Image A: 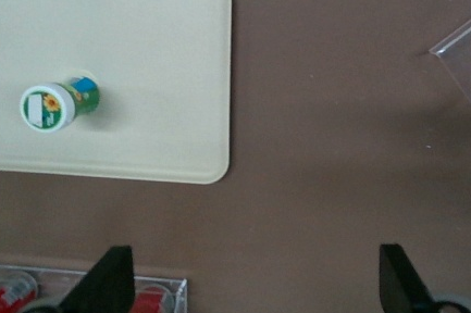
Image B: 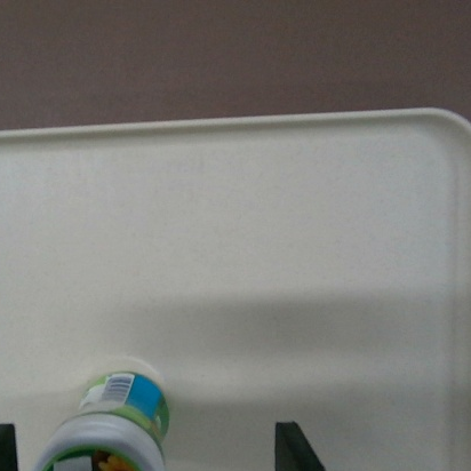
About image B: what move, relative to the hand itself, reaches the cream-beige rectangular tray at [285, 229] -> Right by 0.070 m, then up by 0.067 m, then forward by 0.099 m
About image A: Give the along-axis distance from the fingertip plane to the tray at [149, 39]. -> 0.380 m
